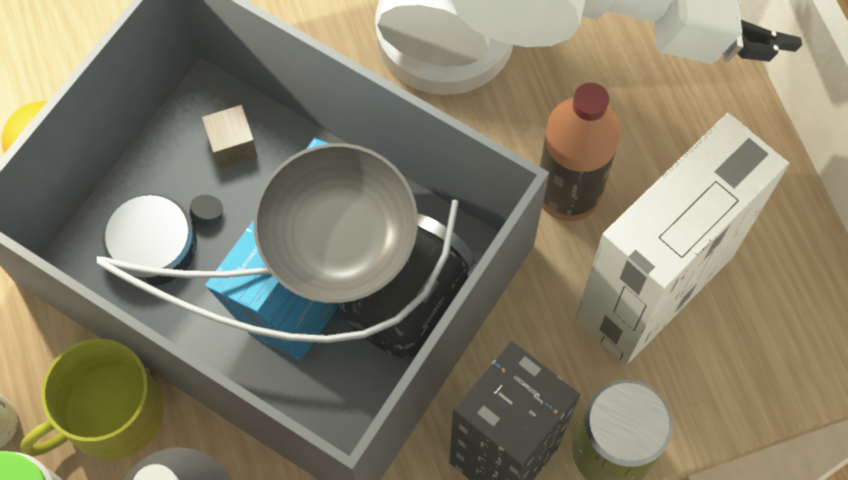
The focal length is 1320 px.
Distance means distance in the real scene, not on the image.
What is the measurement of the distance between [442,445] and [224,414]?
19.9 centimetres

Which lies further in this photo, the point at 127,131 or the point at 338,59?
the point at 127,131

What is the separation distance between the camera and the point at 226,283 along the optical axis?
3.807 feet

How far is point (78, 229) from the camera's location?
1.279 metres

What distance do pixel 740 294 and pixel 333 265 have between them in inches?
15.61

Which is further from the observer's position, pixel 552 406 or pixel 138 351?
pixel 138 351

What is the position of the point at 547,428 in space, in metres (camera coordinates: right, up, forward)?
(0.094, -0.144, 1.008)

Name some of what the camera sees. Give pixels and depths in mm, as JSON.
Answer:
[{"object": "box", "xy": [511, 419], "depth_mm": 1010}]

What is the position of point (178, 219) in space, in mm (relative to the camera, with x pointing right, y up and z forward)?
(-232, 19, 1245)

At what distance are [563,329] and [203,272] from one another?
1.123 ft

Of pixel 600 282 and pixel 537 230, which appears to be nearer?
pixel 600 282

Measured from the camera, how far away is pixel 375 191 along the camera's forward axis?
1.155m

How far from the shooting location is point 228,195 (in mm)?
1292

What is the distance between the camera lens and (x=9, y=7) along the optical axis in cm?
137.4

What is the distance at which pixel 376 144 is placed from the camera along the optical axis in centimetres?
127.0

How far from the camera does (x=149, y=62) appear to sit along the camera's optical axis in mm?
1255

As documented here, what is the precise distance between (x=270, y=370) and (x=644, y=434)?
13.92 inches

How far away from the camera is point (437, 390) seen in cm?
121.2
